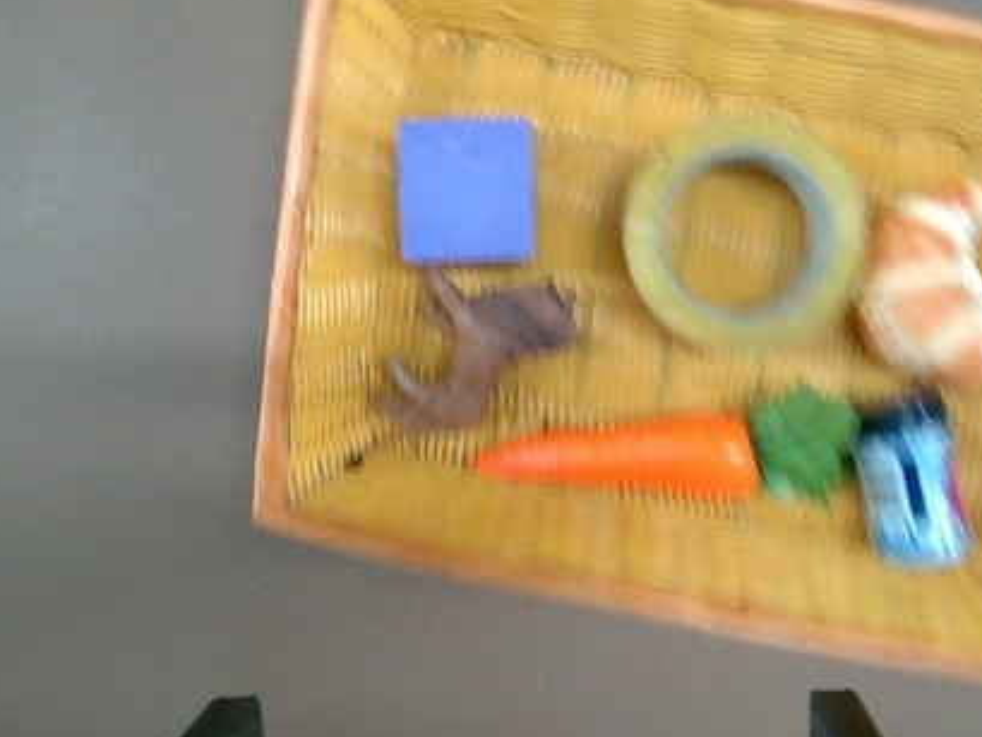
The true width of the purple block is 0.060m.
